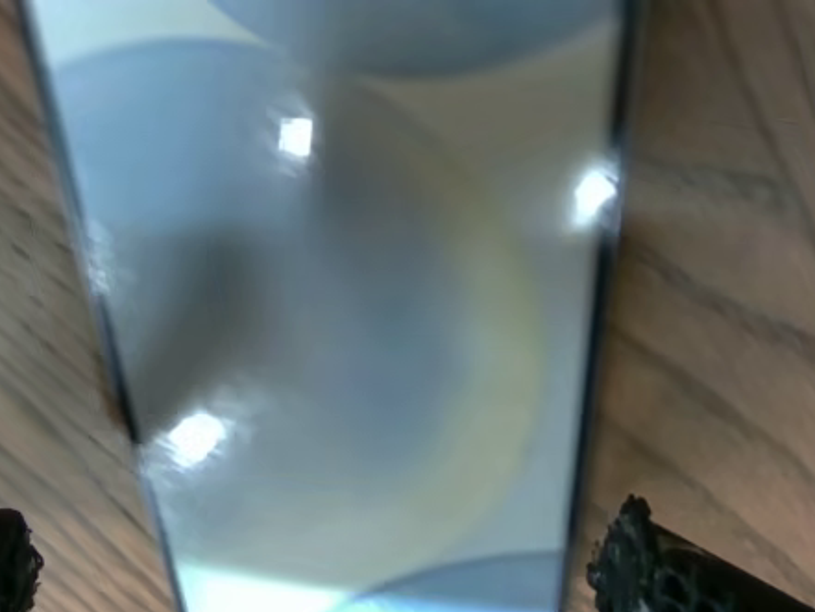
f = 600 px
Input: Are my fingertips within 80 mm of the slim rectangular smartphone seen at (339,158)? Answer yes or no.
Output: yes
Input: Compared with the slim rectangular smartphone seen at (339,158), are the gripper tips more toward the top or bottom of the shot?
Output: bottom
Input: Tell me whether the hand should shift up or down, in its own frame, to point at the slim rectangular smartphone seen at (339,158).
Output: up
